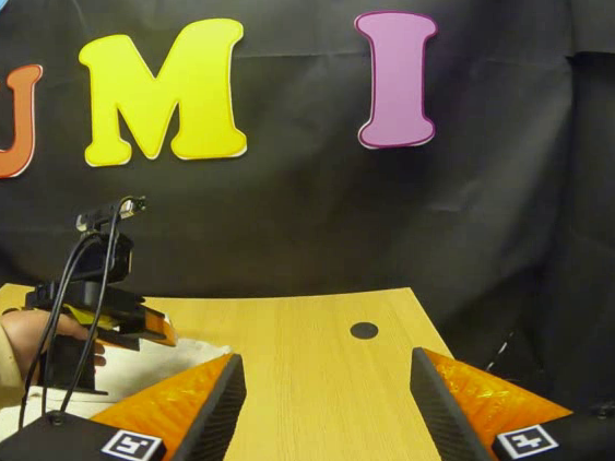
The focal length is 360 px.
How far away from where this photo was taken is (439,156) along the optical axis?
2.257 feet

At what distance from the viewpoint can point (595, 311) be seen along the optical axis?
543 mm

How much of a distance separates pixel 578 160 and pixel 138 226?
1.010 meters

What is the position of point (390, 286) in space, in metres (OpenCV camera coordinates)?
(0.202, 0.159, 0.832)

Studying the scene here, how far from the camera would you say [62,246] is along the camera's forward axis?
2.313ft

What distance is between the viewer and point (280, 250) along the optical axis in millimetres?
762

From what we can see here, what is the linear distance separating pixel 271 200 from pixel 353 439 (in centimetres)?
52.4

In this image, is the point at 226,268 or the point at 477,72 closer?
the point at 477,72

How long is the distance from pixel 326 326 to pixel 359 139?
43.5cm

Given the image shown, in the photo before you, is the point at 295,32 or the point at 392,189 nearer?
the point at 295,32

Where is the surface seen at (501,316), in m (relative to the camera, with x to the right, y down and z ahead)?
(0.557, 0.293, 0.874)

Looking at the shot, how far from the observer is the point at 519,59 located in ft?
1.890

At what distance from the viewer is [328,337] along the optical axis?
663 mm

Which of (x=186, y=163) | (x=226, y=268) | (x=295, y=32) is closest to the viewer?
(x=295, y=32)

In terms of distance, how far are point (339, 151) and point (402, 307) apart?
0.412 meters

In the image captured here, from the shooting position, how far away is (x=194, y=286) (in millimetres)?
781

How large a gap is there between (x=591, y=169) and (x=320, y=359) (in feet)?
2.370

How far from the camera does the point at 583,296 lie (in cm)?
59.4

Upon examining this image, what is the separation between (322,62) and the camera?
0.597 meters

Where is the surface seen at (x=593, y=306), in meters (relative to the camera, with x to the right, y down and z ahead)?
(0.616, 0.204, 0.554)

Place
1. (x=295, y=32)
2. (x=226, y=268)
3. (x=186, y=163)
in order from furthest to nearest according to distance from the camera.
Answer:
(x=226, y=268) > (x=186, y=163) > (x=295, y=32)

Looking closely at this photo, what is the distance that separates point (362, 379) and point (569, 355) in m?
0.534

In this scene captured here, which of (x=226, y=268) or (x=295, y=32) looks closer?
(x=295, y=32)
